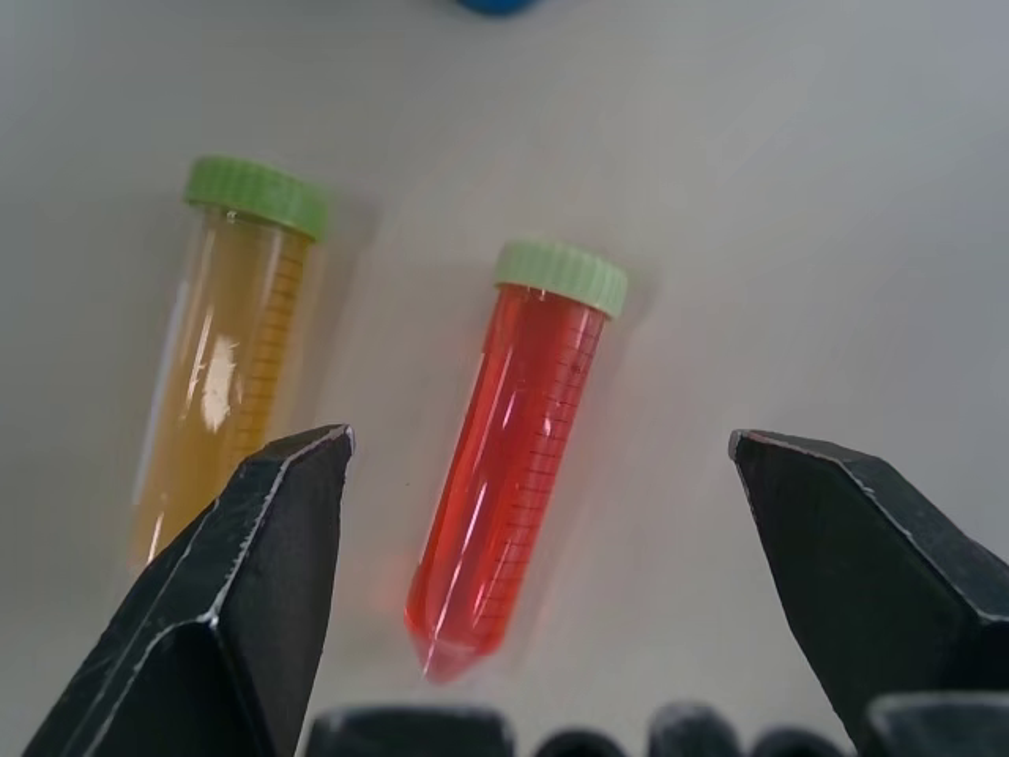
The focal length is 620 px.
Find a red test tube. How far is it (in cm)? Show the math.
Position in the image: (513, 475)
Endpoints: (454, 679), (570, 246)
Span in the image = sqrt((570 - 454)**2 + (679 - 246)**2) = 448 px
Physical span ~ 12.3 cm
Depth = focal length * physical span / span in the image = 620 * 12.3 / 448 = 17.0 cm
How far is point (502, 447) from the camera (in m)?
0.162
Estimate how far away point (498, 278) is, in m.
0.169
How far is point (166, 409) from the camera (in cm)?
16.6
